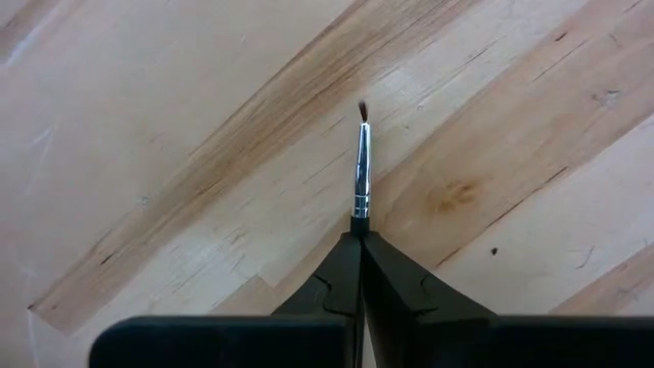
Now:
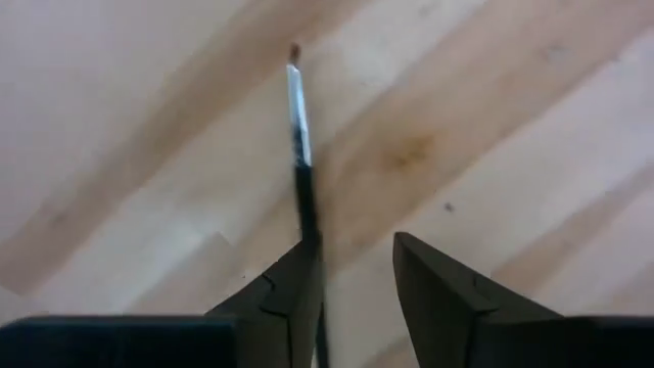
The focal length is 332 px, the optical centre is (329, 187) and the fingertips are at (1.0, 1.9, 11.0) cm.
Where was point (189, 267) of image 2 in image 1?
[227, 309]
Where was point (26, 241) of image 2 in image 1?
[73, 282]
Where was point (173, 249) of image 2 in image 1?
[212, 291]
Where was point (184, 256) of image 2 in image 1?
[222, 298]
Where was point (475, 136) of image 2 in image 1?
[522, 179]
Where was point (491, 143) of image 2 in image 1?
[538, 187]
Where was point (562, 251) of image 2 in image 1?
[615, 298]
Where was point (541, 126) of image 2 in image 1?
[590, 170]
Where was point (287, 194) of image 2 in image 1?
[328, 240]
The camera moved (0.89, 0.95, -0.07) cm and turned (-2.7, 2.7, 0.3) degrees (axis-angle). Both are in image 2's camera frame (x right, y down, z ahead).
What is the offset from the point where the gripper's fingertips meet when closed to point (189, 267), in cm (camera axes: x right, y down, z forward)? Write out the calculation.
Same point in image 1: (227, 309)
Lens distortion: small
Corrected for the turn = (227, 309) rotated by (2.7, -2.7, -0.3) degrees = (212, 294)
Disparity in y = 294 - 267 = 27 px
Pixels from centre = 294 - 187 = 107 px
Depth = (focal length * move down - pixels from centre * move ahead) / disparity = (332 * 0.95 - 107 * (-0.07)) / 27 = (315.4 - (-7.49)) / 27 = 322.89 / 27 = 12.0 cm
Right of the camera = (x - centre x) * depth / focal length = (189 - 329) * 12.0 / 332 = -5.1 cm
Down from the camera = (y - centre y) * depth / focal length = (267 - 187) * 12.0 / 332 = 2.9 cm
From the fingertips = (right, down, depth) - fingertips = (-5.1, 2.9, 12.0) - (1.0, 1.9, 11.0) = (-6.1, 1.0, 1.0) cm
Between the fingers? no
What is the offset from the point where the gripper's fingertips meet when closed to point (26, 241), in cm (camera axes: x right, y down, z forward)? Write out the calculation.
Same point in image 1: (73, 282)
Lens distortion: small
Corrected for the turn = (73, 282) rotated by (2.7, -2.7, -0.3) degrees = (51, 270)
Disparity in y = 270 - 241 = 29 px
Pixels from centre = 270 - 187 = 83 px
Depth = (focal length * move down - pixels from centre * move ahead) / disparity = (332 * 0.95 - 83 * (-0.07)) / 29 = (315.4 - (-5.81)) / 29 = 321.21 / 29 = 11.1 cm
Right of the camera: about -10.3 cm
Down from the camera: about 1.8 cm
From the fingertips = (right, down, depth) - fingertips = (-10.3, 1.8, 11.1) - (1.0, 1.9, 11.0) = (-11.3, -0.1, 0.1) cm
Between the fingers? no
